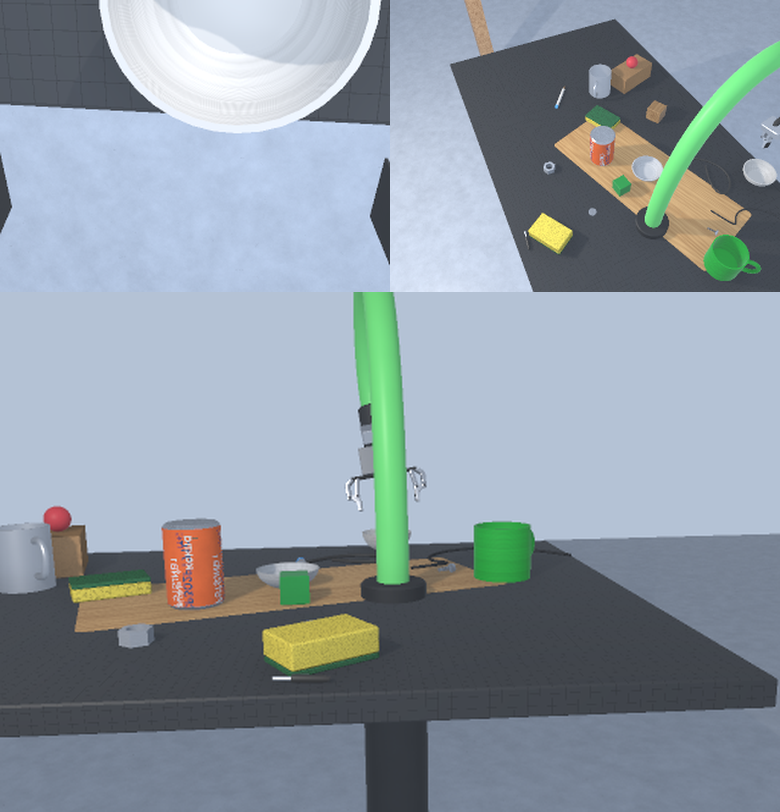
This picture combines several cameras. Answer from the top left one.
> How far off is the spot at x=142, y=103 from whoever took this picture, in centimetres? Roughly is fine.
22 cm
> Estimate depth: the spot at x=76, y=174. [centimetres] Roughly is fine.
106 cm
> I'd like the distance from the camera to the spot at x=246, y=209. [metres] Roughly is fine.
1.04 m
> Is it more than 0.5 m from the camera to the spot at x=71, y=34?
no
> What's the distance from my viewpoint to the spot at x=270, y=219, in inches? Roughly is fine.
41 in
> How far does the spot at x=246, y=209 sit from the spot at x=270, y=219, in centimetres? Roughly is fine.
5 cm
